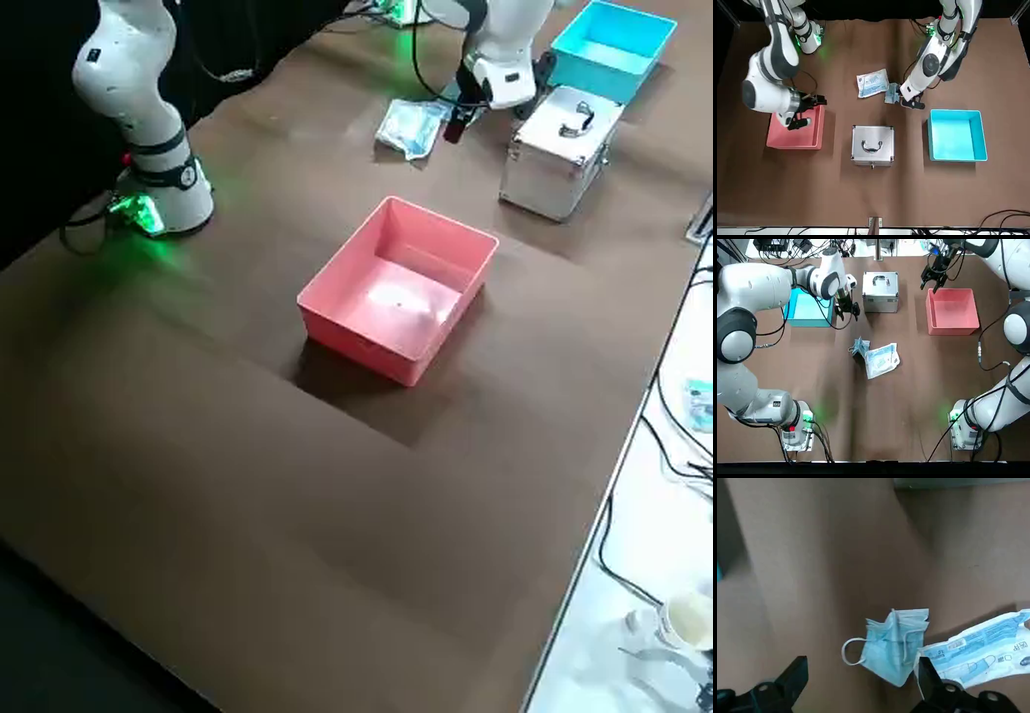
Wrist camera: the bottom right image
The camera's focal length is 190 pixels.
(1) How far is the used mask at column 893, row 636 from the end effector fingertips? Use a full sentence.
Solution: The used mask at column 893, row 636 is located 138 mm from the end effector's fingertips.
